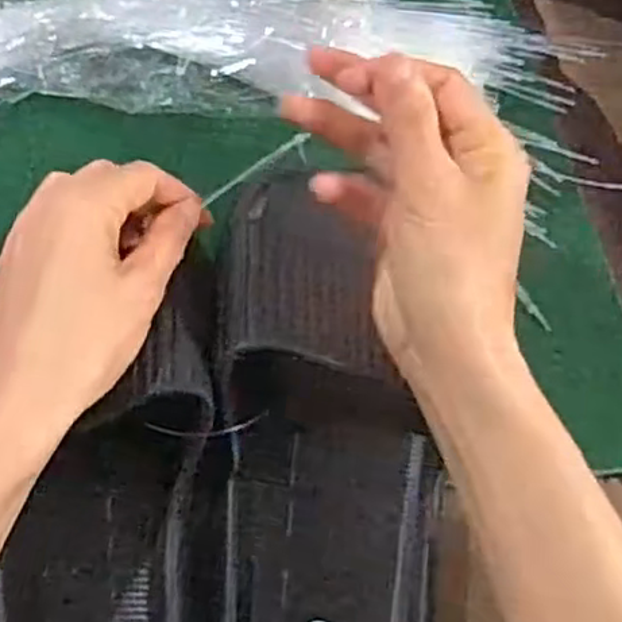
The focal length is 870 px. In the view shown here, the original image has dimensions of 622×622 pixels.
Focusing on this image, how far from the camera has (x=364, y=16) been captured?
0.492 meters

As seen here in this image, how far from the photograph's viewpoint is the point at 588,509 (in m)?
0.318

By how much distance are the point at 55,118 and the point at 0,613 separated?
0.834ft

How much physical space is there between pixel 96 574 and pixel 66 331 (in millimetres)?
104

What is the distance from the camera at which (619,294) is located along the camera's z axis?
0.478m

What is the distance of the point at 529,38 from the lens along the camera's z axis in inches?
20.50

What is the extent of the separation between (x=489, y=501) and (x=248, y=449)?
0.102 m

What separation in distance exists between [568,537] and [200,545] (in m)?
0.140

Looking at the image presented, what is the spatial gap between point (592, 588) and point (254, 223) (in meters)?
0.218

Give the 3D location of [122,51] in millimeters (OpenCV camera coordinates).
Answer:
(-105, -143, 460)

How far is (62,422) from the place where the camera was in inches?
12.35

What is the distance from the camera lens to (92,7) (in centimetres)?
46.0

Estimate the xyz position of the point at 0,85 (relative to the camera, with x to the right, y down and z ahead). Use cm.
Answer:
(-17.0, -12.3, 44.9)

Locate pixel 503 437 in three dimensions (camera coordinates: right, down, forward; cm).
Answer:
(6.6, 4.3, 32.2)

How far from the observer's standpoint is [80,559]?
0.353m

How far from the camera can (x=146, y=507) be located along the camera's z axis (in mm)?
365

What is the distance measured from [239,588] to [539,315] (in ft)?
0.668

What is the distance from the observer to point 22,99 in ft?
1.487
